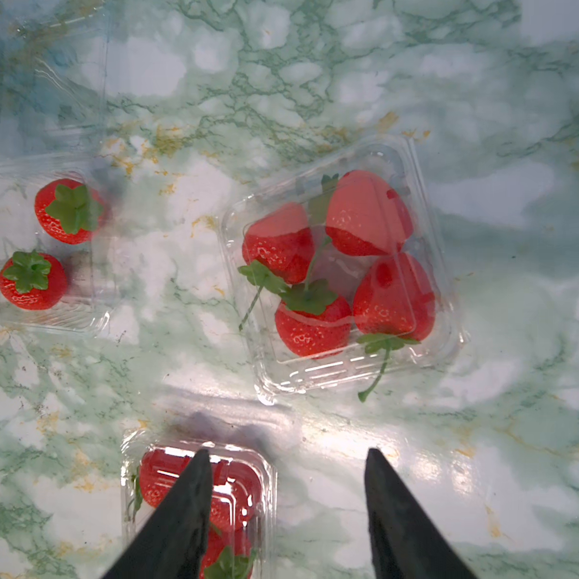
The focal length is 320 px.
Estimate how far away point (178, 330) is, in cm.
22.3
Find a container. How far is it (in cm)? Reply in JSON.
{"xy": [359, 198], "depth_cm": 14.9}
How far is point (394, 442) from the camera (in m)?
0.186
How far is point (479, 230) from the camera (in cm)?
16.5
